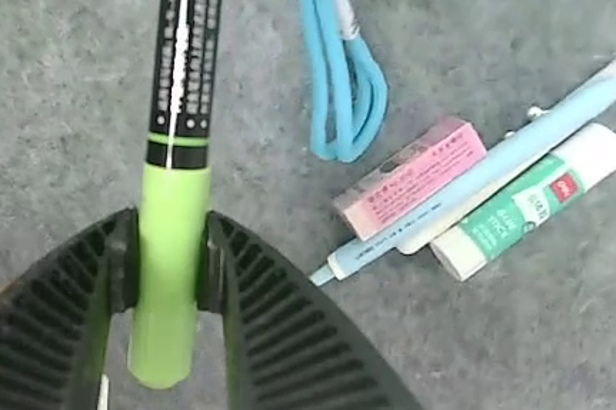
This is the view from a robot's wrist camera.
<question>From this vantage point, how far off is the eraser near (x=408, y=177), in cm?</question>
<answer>Along the camera's viewing axis, the eraser near (x=408, y=177) is 24.4 cm out.</answer>
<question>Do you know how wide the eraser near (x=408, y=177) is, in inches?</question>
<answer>A gripper closing on the eraser near (x=408, y=177) needs an opening of about 0.8 in.</answer>
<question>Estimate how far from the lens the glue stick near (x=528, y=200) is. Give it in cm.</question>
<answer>The glue stick near (x=528, y=200) appears at a camera distance of 25.0 cm.</answer>
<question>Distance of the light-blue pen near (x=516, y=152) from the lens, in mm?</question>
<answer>The z-distance from the camera to the light-blue pen near (x=516, y=152) is 252 mm.</answer>
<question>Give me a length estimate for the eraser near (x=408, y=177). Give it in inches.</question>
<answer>The estimate for the length of the eraser near (x=408, y=177) is 2.4 in.</answer>
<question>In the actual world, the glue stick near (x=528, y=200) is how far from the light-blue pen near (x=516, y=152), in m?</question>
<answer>The light-blue pen near (x=516, y=152) lies at a distance from the glue stick near (x=528, y=200) of about 0.019 m.</answer>
